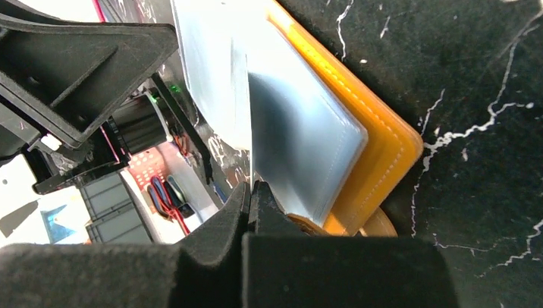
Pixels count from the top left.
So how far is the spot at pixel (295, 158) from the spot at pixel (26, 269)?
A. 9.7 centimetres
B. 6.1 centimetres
A. 9.7 centimetres
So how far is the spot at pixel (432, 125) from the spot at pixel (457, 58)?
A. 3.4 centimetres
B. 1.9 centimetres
B. 1.9 centimetres
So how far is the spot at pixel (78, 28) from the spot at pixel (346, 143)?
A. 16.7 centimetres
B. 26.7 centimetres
A. 16.7 centimetres
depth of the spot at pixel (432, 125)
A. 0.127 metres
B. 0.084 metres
B. 0.084 metres
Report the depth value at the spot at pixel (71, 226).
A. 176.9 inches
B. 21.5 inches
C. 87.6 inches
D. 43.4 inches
C. 87.6 inches
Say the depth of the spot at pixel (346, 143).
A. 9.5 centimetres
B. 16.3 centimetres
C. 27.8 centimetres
A. 9.5 centimetres
